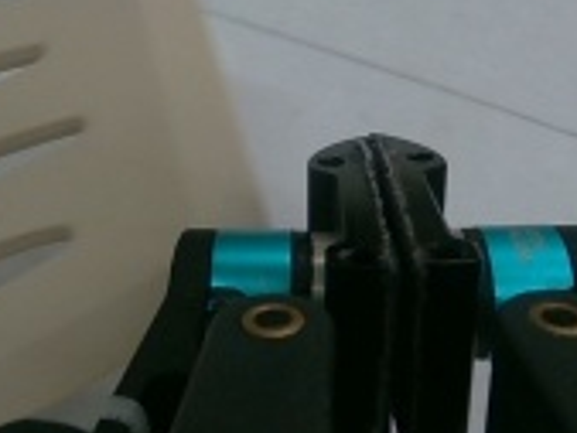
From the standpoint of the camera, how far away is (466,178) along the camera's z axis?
0.155 m

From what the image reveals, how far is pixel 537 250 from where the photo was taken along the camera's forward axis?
0.270 feet

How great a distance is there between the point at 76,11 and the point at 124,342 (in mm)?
56

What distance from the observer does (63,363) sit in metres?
0.095

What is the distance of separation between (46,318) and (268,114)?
7.6cm

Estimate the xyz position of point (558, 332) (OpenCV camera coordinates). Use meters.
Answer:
(0.025, 0.011, 0.069)

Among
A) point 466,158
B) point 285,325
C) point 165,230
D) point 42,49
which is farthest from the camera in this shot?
point 466,158

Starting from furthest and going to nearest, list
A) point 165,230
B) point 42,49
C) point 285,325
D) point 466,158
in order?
point 466,158
point 42,49
point 165,230
point 285,325

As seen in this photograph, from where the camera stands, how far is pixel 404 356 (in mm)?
82

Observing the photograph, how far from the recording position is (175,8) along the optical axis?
11.5 centimetres

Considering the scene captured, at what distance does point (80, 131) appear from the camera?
109 mm

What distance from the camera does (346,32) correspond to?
17.3 centimetres

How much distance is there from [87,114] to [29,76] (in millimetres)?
13

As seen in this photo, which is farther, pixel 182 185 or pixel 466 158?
pixel 466 158

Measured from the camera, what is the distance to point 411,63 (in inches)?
6.68

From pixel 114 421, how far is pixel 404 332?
1.25 inches

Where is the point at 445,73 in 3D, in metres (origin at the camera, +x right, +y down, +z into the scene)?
(0.036, -0.033, 0.169)

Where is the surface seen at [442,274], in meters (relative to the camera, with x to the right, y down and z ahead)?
(0.016, 0.006, 0.077)

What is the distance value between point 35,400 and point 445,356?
0.052 metres

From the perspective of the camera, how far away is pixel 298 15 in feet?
0.571

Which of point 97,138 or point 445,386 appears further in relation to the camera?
point 97,138
